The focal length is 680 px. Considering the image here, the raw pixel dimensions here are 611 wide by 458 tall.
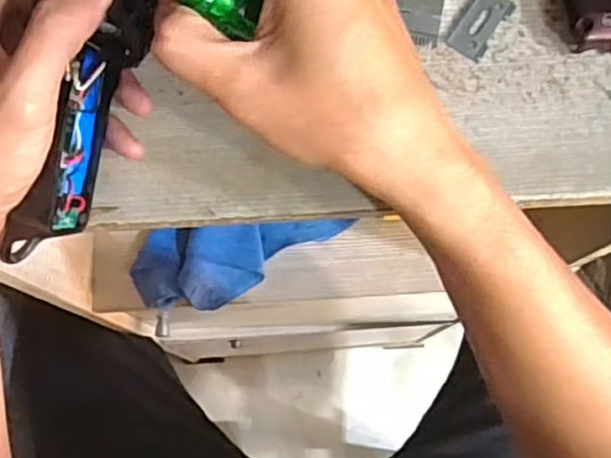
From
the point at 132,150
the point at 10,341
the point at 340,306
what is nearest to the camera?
the point at 132,150

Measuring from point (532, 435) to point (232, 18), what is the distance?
0.801ft

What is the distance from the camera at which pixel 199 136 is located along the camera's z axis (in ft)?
1.094

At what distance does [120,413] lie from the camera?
0.655m

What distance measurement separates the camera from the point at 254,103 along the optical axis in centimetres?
25.2

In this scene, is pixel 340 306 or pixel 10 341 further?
pixel 340 306

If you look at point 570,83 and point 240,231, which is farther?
point 240,231

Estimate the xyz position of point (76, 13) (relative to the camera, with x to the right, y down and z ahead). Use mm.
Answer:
(-91, -85, 262)

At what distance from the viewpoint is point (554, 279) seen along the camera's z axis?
27.9 cm

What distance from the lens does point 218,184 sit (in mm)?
327

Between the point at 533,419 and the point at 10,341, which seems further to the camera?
the point at 10,341

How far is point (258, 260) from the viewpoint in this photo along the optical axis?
0.587 meters

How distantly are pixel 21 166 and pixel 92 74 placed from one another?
5.6 cm

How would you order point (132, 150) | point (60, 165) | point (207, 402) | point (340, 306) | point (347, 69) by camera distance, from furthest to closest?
point (207, 402), point (340, 306), point (132, 150), point (60, 165), point (347, 69)

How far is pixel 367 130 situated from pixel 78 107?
0.134 m

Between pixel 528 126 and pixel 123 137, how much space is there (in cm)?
19.7

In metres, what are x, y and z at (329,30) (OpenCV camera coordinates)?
(0.009, -0.071, 0.240)

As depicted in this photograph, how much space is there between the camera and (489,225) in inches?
10.41

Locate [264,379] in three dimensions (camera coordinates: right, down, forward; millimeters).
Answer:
(-72, 260, 1181)

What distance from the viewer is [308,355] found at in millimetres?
1189

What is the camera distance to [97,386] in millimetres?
661

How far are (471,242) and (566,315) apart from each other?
0.183 feet

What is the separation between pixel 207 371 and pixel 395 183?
97.2 cm
